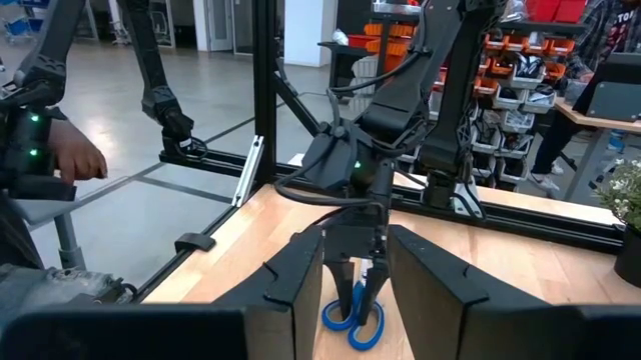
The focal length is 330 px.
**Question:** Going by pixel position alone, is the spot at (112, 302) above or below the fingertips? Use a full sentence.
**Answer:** In the photo, the spot at (112, 302) is below the fingertips.

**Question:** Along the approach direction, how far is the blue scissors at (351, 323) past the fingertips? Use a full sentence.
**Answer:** The along-axis distance from the fingertips to the blue scissors at (351, 323) works out to 0.212 m.

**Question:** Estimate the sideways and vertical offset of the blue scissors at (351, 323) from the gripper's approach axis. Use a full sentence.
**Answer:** The sideways and vertical offset from the gripper's axis to the blue scissors at (351, 323) is 0.024 m to the right and 0.244 m down.

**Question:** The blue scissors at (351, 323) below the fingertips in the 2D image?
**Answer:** Yes.

